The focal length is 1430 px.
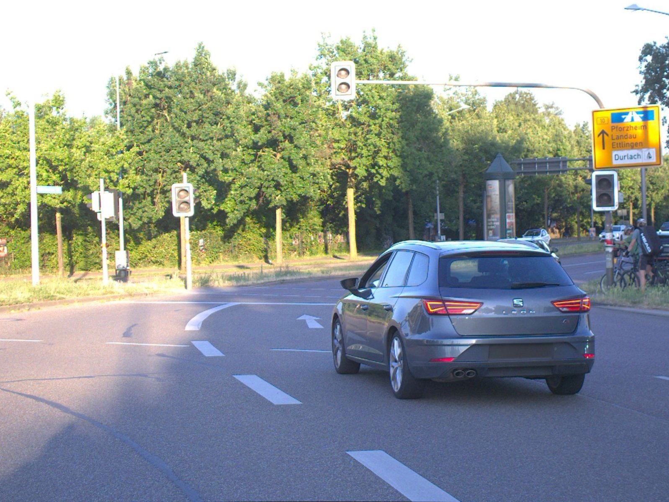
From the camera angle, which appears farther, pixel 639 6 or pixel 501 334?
pixel 639 6

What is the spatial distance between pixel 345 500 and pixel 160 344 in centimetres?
1252

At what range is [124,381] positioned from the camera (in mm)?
14864

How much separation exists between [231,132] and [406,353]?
5638 cm

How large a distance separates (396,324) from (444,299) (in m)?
1.18

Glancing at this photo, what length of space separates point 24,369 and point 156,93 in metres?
51.6

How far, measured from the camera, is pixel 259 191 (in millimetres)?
76116

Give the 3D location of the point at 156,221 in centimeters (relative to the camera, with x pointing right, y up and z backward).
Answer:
(-941, 157, -7565)

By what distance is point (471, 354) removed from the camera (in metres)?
11.7

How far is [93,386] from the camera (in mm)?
14292

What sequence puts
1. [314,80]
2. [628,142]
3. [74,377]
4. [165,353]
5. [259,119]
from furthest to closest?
[314,80], [259,119], [628,142], [165,353], [74,377]

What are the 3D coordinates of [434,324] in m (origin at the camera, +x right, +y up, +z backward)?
(0.84, -0.61, -12.08)

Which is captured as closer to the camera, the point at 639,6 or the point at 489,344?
the point at 489,344

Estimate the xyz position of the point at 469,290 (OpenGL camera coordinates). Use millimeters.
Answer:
(1126, -325, -11953)

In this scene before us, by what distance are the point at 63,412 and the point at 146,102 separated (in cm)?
5626

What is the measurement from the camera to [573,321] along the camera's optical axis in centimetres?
1186

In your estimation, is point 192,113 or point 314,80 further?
point 314,80

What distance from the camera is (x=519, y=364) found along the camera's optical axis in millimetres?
11682

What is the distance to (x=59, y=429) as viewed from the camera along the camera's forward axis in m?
11.0

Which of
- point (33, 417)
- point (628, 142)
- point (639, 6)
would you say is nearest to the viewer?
point (33, 417)

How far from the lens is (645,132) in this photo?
115 feet

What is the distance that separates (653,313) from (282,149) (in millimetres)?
53922

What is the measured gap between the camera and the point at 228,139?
6828cm
